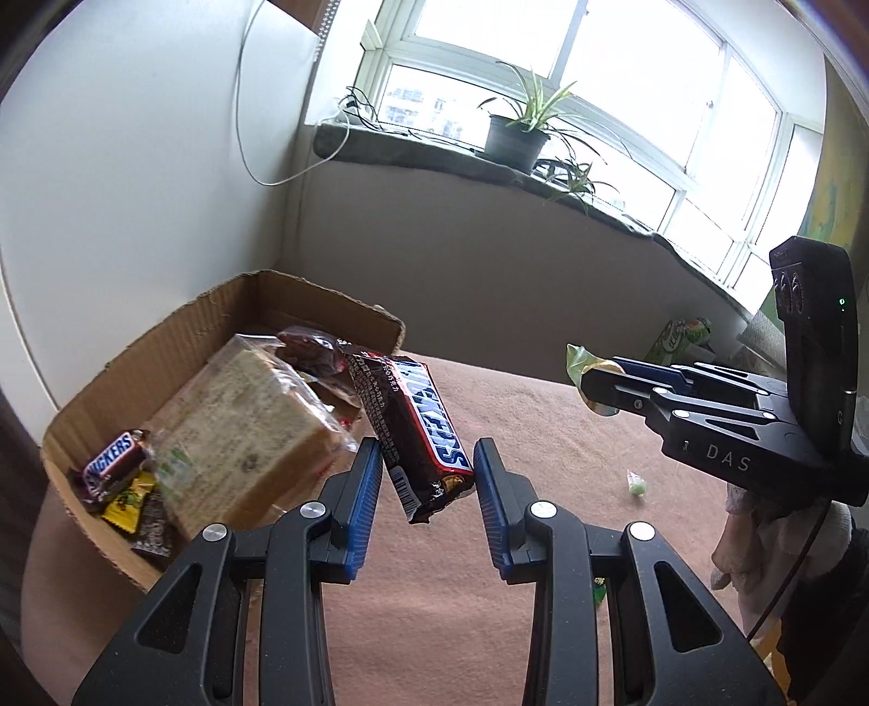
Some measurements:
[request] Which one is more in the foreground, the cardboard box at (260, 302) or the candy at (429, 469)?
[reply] The candy, it seems.
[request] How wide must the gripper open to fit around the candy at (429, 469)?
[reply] Close to 2.6 cm.
